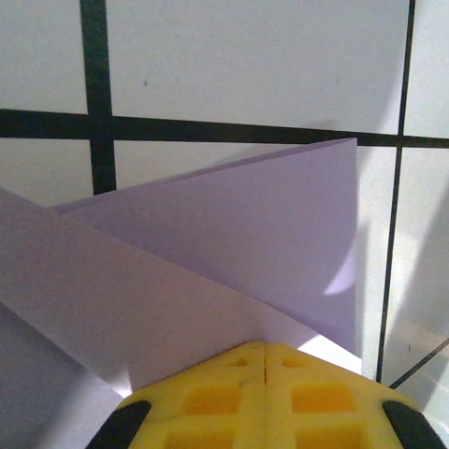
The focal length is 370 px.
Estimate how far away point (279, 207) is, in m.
0.089
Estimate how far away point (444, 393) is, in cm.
20.3
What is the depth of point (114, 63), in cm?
6.0
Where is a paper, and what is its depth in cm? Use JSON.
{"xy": [138, 318], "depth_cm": 6.8}
